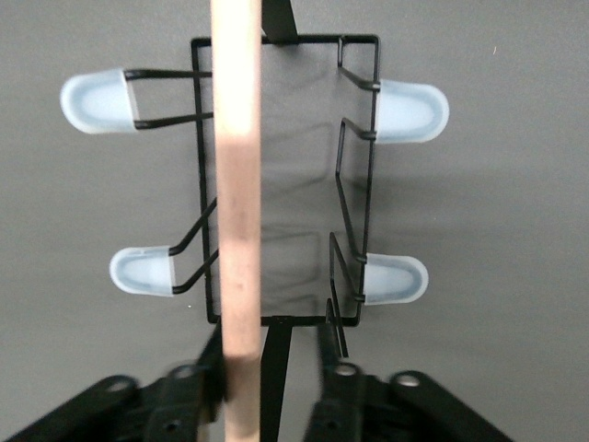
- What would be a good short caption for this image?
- Wooden stick over a black wire rack
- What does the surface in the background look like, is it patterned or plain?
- It is a plain grey surface with some soft shadows on it.
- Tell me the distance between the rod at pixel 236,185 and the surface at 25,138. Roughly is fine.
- 27 centimetres
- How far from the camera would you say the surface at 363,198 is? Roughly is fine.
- 28 centimetres
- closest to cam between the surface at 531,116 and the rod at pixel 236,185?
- the rod at pixel 236,185
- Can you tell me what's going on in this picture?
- A pale wooden stick is held upright by a black gripper in front of a black wire rack with four whitish rounded tips, all against a plain grey surface.
